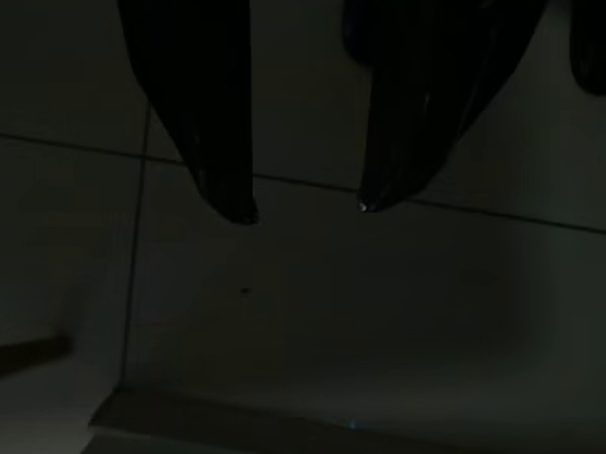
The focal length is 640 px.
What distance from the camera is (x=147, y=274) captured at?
0.67m

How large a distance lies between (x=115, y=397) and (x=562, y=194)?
1.653 ft

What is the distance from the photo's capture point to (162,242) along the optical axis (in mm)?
660

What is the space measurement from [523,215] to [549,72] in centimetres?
13.6

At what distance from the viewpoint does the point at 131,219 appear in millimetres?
649

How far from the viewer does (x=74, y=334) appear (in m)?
0.66

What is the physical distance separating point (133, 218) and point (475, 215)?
347 millimetres

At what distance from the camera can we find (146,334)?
67.5 cm

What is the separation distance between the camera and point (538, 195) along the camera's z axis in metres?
0.65

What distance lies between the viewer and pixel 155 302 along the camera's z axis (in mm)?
670

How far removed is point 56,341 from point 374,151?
64.3 cm

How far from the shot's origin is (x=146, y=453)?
1.817 feet

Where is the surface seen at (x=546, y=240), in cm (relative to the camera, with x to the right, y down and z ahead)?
(24.2, 1.5, 65.2)

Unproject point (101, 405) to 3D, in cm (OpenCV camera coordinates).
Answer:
(-20.9, 18.5, 62.7)

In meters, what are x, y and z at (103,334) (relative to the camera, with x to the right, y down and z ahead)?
(-0.216, 0.116, 0.662)

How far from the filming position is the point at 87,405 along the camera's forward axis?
672 mm
